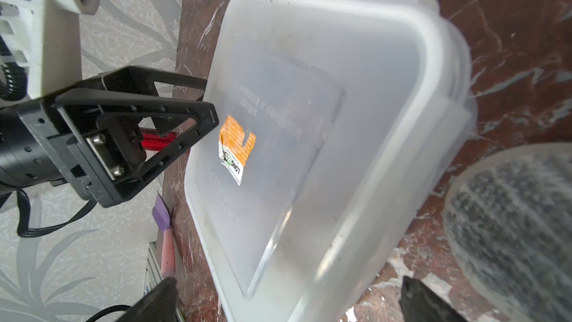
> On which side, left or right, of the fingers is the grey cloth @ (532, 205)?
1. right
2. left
1. right
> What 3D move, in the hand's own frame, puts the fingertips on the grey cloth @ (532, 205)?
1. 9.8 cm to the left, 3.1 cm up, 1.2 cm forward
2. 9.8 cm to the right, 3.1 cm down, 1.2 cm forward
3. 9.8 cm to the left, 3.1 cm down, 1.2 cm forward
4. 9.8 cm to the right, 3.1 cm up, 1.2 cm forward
4. 9.8 cm to the right, 3.1 cm up, 1.2 cm forward
